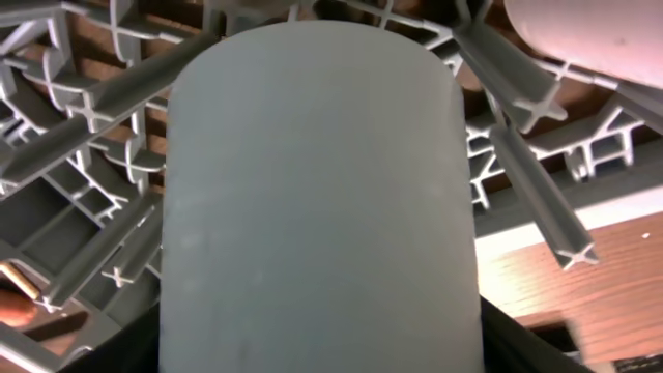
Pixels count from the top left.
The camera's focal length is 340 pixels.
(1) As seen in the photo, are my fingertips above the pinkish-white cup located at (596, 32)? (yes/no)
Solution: No
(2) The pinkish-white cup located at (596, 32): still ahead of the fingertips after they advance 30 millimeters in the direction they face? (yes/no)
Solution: No
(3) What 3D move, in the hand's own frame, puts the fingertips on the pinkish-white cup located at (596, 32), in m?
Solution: 0.067 meters to the right; 0.071 meters up; 0.020 meters forward
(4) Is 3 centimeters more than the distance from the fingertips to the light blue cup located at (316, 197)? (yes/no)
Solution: No
